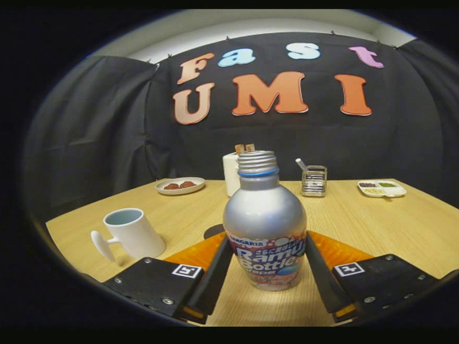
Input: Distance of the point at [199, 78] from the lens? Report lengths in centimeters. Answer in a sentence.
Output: From where the picture was taken, the point at [199, 78] is about 76.4 cm away.
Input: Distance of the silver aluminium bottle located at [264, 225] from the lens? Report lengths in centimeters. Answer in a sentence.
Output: From where the picture was taken, the silver aluminium bottle located at [264, 225] is about 9.8 cm away.
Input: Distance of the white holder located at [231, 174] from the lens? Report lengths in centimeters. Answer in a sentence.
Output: From where the picture was taken, the white holder located at [231, 174] is about 50.7 cm away.
